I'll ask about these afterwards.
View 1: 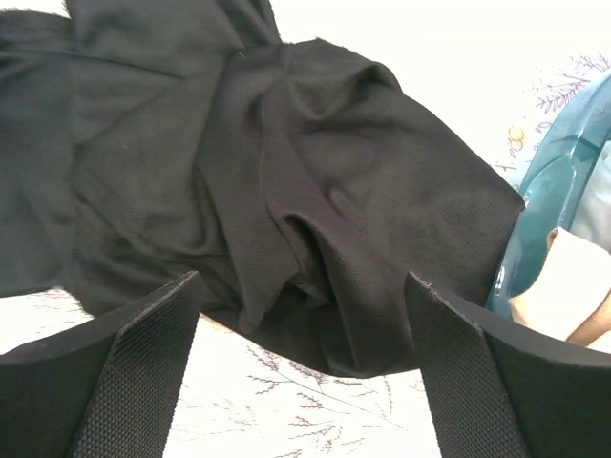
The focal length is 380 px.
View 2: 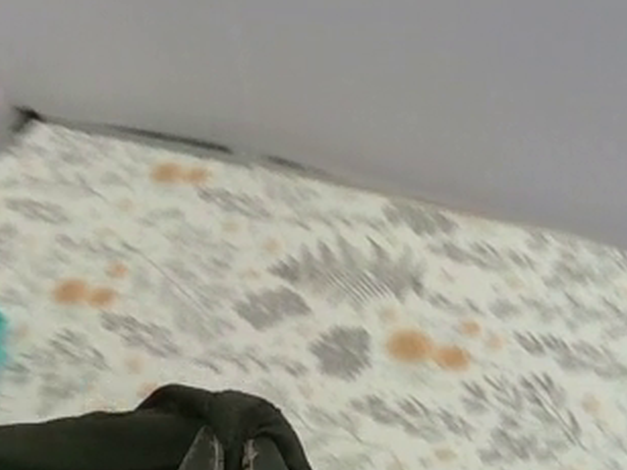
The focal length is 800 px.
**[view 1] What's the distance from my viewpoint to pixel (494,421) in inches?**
Relative to the camera, pixel (494,421) sits at a depth of 3.1 inches.

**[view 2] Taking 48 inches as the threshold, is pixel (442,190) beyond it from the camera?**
nope

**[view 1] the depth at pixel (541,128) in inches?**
Pixel (541,128) appears at a camera distance of 9.9 inches.

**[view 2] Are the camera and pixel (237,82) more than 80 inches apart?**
nope

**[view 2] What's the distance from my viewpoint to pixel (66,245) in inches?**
The distance from the camera to pixel (66,245) comes out to 34.6 inches.

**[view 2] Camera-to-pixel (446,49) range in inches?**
The distance from the camera to pixel (446,49) comes out to 30.2 inches.

